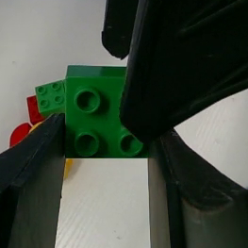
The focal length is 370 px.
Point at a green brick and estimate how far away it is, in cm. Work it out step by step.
Position in the image: (97, 122)
Opposite edges: (106, 67), (106, 156)
Size in pixels = 156 − 67 = 89 px
Real size ≈ 3.2 cm
Depth = focal length × real size / size in pixels = 370 × 3.2 / 89 = 13.3 cm
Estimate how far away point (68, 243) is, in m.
0.367
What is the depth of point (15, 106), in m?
0.438
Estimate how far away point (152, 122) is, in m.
0.108
